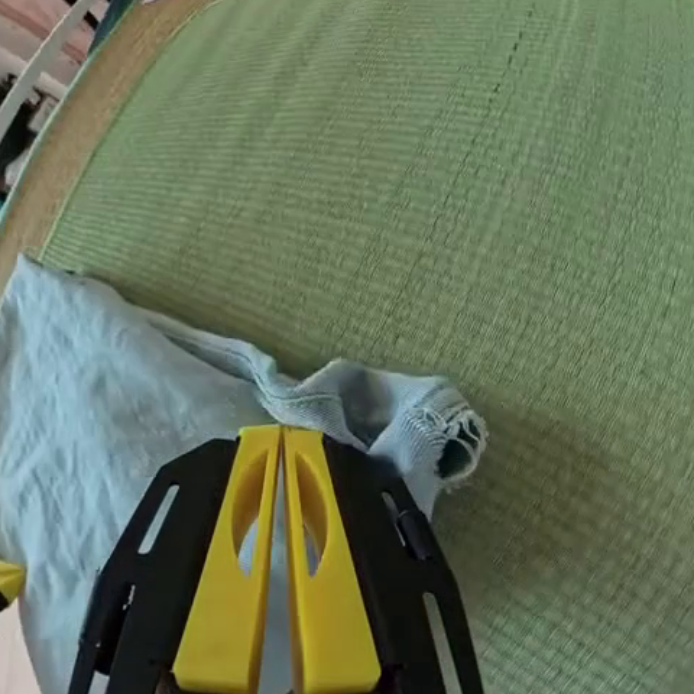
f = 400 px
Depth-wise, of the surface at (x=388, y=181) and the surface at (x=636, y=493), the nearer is the surface at (x=636, y=493).
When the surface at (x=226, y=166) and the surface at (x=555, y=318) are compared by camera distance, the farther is the surface at (x=226, y=166).
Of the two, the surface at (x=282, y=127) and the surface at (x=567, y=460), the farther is the surface at (x=282, y=127).
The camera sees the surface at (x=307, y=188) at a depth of 0.331 m.
